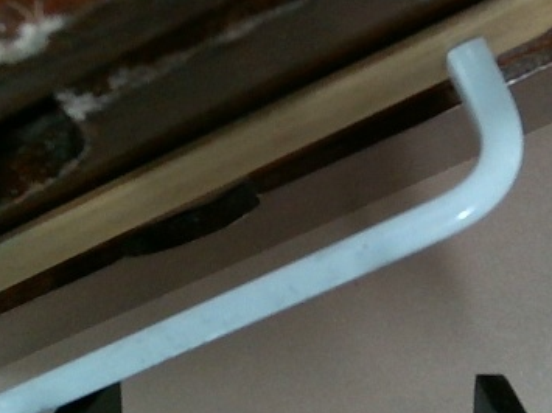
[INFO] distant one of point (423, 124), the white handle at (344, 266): point (423, 124)
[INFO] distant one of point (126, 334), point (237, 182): point (126, 334)
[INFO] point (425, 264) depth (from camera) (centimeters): 25.6
